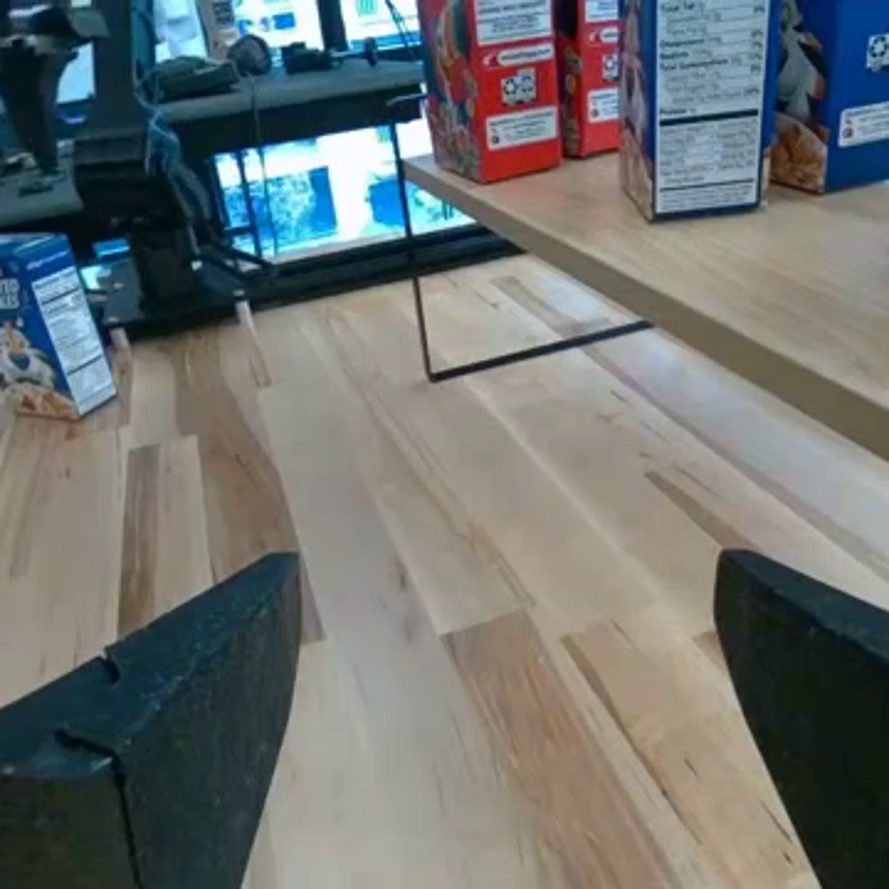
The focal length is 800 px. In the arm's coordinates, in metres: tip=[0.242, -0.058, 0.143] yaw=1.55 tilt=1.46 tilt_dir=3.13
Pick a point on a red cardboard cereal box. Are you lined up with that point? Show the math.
Red cardboard cereal box: at (601, 53)
Going straight down, the gripper lands: below the picture
Error right in the picture ~ 0.072 m
Error up in the picture ~ 0.343 m
Picture right, in the arm's axes = (cos(yaw), sin(yaw)) = (cos(1.55), sin(1.55)) = (0.021, 1.000)
Picture up, in the arm's axes = (-sin(yaw), cos(yaw)) = (-1.000, 0.021)
Move = error right * picture right + error up * picture up = 0.072 * (0.021, 1.000) + 0.343 * (-1.000, 0.021) = (-0.341, 0.079) m
Target = tip + move = (0.242, -0.058) + (-0.341, 0.079) = (-0.099, 0.021) m
Distance to move = sqrt((-0.341)**2 + 0.079**2) = 0.350 m
Lined up (within 0.02 m)? 0.350 >= 0.02, so no
